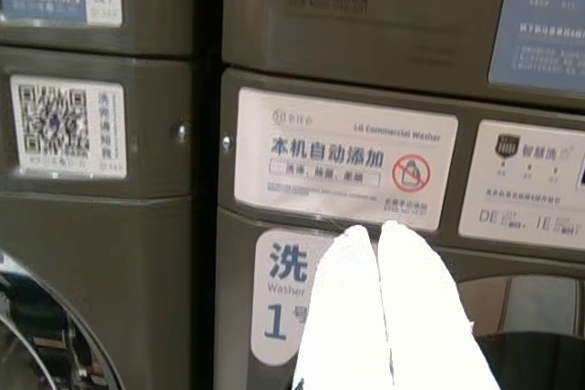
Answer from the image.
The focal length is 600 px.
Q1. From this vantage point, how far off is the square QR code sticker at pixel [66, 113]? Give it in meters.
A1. ~0.535 m.

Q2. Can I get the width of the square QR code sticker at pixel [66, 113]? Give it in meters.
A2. ~0.097 m.

